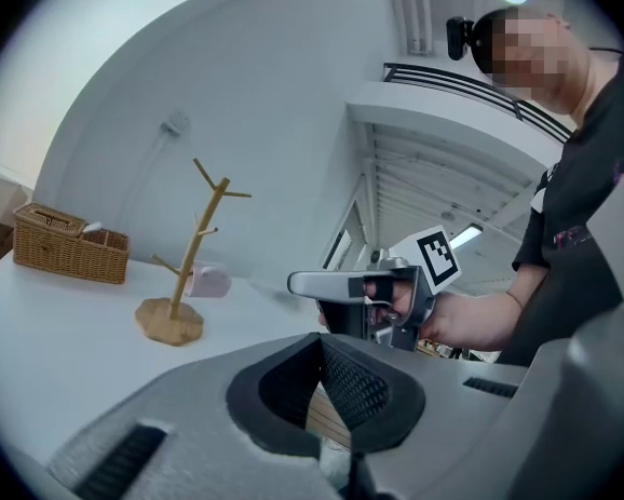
<question>How far is the tree @ (x=190, y=261) to the point at (x=283, y=307)?</question>
<answer>roughly 49.9 centimeters</answer>
<question>does the point at (x=438, y=208) exceed 520 centimeters in distance from the camera
Return a boolean.</question>
<answer>false</answer>
<question>How far off is the point at (x=438, y=208) from the point at (x=275, y=252)?</question>
<answer>roughly 254.6 centimeters</answer>
<question>distance from camera to the tree @ (x=190, y=261)?</question>
<answer>roughly 29.7 centimeters</answer>
<question>When you look at this photo, can you tell me which of the two, the point at (x=283, y=307) or the point at (x=319, y=127), is positioned farther away from the camera that took it?</question>
<answer>the point at (x=319, y=127)</answer>
